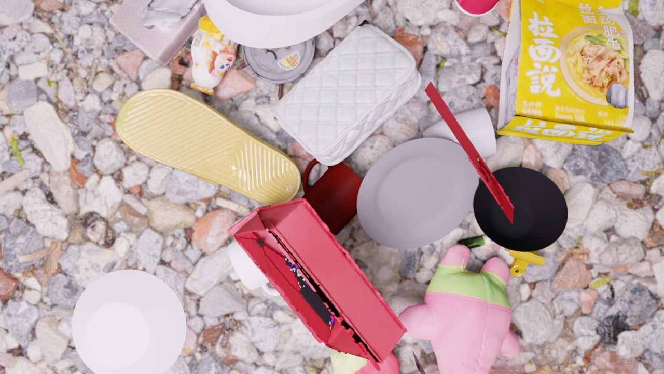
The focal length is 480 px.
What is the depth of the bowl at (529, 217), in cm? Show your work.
Edges: (473, 210), (567, 210)
Actual size ~ 13.4 cm
Size in pixels = 567 - 473 = 94 px
Distance = focal length * actual size / size in pixels = 480 * 13.4 / 94 = 68.4 cm
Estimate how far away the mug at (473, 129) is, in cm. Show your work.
Edges: (422, 133), (495, 133)
Actual size ~ 10.5 cm
Size in pixels = 495 - 422 = 73 px
Distance = focal length * actual size / size in pixels = 480 * 10.5 / 73 = 69.0 cm
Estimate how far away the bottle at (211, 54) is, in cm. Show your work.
Edges: (213, 23), (192, 88)
Actual size ~ 9.8 cm
Size in pixels = sqrt((213 - 192)**2 + (88 - 23)**2) = 68 px
Distance = focal length * actual size / size in pixels = 480 * 9.8 / 68 = 69.2 cm
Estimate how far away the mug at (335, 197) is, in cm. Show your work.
Edges: (335, 165), (335, 235)
Actual size ~ 10.0 cm
Size in pixels = 235 - 165 = 70 px
Distance = focal length * actual size / size in pixels = 480 * 10.0 / 70 = 68.6 cm
